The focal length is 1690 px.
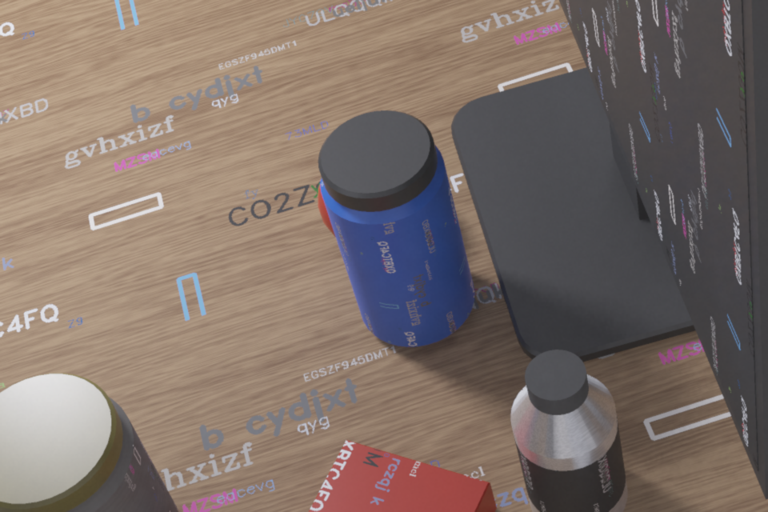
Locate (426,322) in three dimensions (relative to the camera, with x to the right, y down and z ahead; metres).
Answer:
(0.024, 0.038, 0.969)

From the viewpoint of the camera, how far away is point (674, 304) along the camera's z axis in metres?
0.96

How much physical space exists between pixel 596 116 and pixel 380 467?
0.29 m

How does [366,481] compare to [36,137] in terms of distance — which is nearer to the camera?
[366,481]

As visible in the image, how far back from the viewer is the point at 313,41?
117.6 centimetres

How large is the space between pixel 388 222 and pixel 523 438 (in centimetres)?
14.0

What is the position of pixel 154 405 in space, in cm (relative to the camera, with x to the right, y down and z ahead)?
(-13.6, 8.8, 100.2)

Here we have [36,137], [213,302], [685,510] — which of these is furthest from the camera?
[36,137]

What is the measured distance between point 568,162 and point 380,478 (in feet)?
0.83

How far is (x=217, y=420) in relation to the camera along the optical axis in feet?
3.24

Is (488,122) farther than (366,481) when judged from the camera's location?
Yes

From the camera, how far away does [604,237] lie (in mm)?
1005

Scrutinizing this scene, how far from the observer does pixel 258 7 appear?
1.21 meters

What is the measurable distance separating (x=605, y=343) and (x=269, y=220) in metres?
0.24

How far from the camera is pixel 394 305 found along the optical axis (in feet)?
3.14

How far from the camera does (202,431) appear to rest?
0.98 meters

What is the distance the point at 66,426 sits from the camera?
854 millimetres
